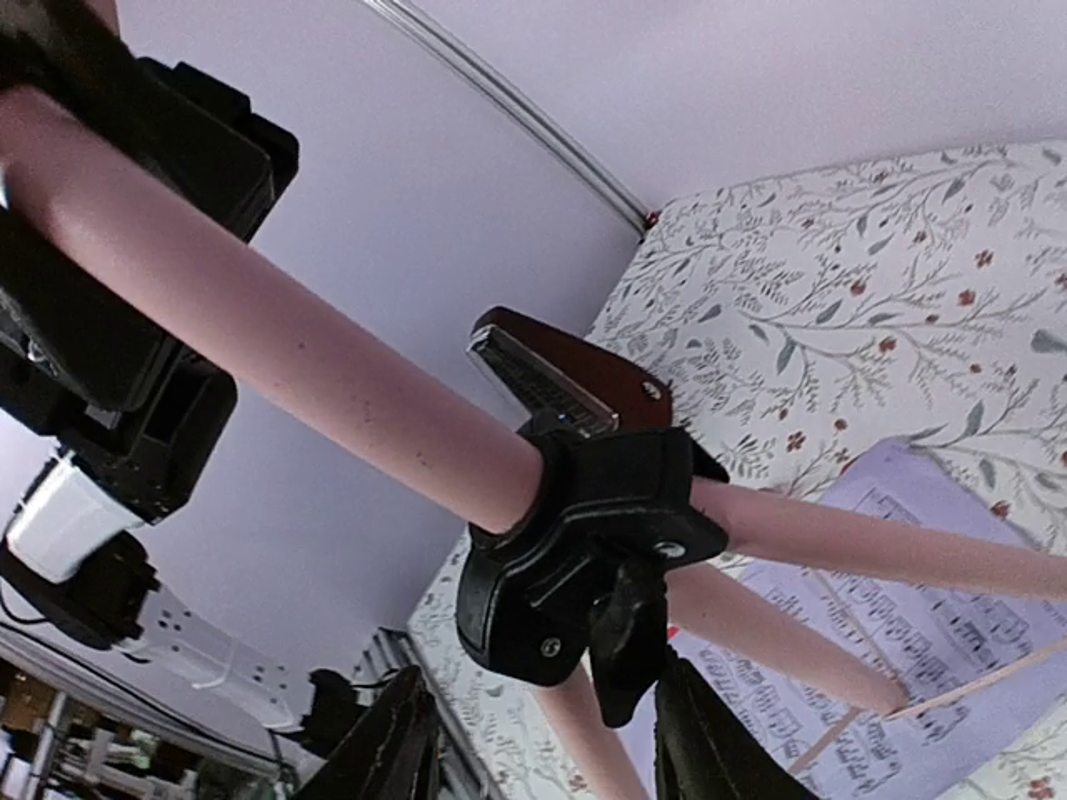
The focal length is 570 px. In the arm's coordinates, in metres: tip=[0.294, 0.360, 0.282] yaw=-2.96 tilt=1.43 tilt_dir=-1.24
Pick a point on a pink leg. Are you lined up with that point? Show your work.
Pink leg: at (776, 529)
Spot straight below the gripper: (920, 775)
Offset right in the picture ≈ 0.044 m, after correcting for the viewing angle (in raw pixels, the point is left of the landing spot)
Offset up in the picture ≈ 0.020 m
Picture right, in the arm's axes = (cos(yaw), sin(yaw)) = (cos(-2.96), sin(-2.96)) = (-0.984, -0.181)
Picture up, in the arm's axes = (-sin(yaw), cos(yaw)) = (0.181, -0.984)
Move = offset right · picture right + offset up · picture up = 0.044 · (-0.984, -0.181) + 0.020 · (0.181, -0.984) = (-0.040, -0.028) m
Target = tip + move = (0.294, 0.360) + (-0.040, -0.028) = (0.254, 0.332) m
Distance to move = √((-0.040)² + (-0.028)²) = 0.049 m
Lined up (within 0.02 m)? 0.049 ≥ 0.02, so no
